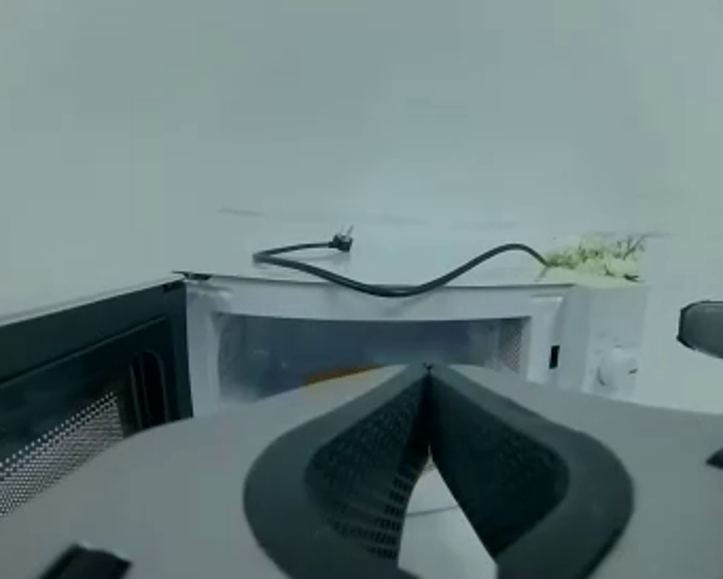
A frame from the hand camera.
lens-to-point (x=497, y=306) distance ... 29 cm
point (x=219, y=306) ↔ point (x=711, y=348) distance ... 35 cm
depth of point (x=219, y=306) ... 28 cm
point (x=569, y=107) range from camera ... 56 cm
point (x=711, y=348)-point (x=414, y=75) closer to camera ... point (x=711, y=348)
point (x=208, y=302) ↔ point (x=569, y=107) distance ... 80 cm
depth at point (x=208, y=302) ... 27 cm
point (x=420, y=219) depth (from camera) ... 60 cm
